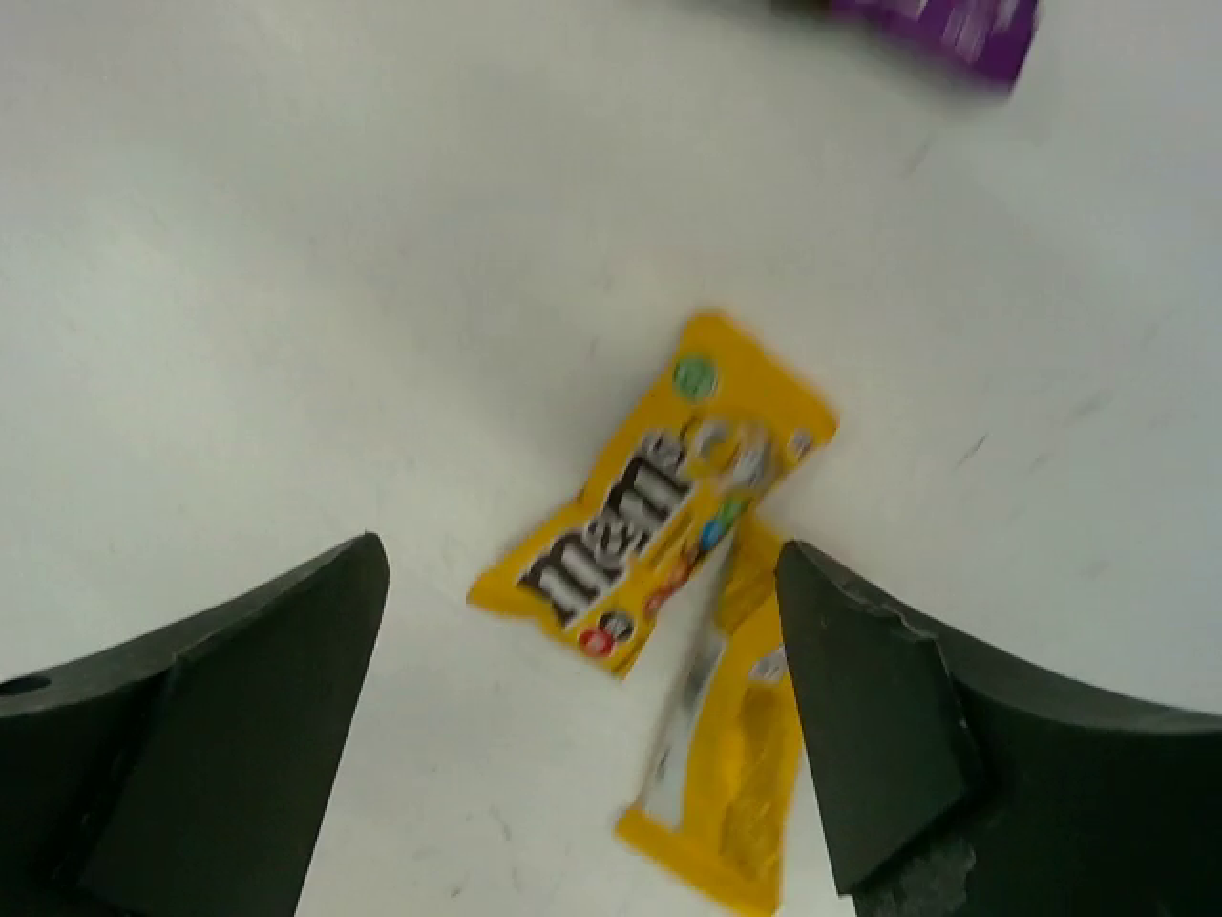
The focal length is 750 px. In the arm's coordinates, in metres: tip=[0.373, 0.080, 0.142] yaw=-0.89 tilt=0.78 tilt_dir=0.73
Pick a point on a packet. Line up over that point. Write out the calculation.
Packet: pixel (722, 425)
Where the gripper would land: (609, 483)
Error right in the picture ≈ 0.038 m
Error up in the picture ≈ 0.021 m
Picture right, in the arm's axes = (cos(yaw), sin(yaw)) = (cos(-0.89), sin(-0.89)) = (0.629, -0.777)
Picture up, in the arm's axes = (-sin(yaw), cos(yaw)) = (0.777, 0.629)
Move = error right * picture right + error up * picture up = 0.038 * (0.629, -0.777) + 0.021 * (0.777, 0.629) = (0.040, -0.016) m
New position = tip + move = (0.373, 0.080) + (0.040, -0.016) = (0.413, 0.064) m
Distance to move = sqrt(0.040^2 + (-0.016)^2) = 0.043 m
Already lined up (within 0.02 m)? 0.043 >= 0.02, so no
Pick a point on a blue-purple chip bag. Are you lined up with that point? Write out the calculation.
Blue-purple chip bag: pixel (986, 37)
Where the gripper would land: (609, 483)
Error right in the picture ≈ 0.117 m
Error up in the picture ≈ 0.142 m
Picture right, in the arm's axes = (cos(yaw), sin(yaw)) = (cos(-0.89), sin(-0.89)) = (0.629, -0.777)
Picture up, in the arm's axes = (-sin(yaw), cos(yaw)) = (0.777, 0.629)
Move = error right * picture right + error up * picture up = 0.117 * (0.629, -0.777) + 0.142 * (0.777, 0.629) = (0.184, -0.002) m
New position = tip + move = (0.373, 0.080) + (0.184, -0.002) = (0.557, 0.078) m
Distance to move = sqrt(0.184^2 + (-0.002)^2) = 0.184 m
Lined up (within 0.02 m)? 0.184 >= 0.02, so no
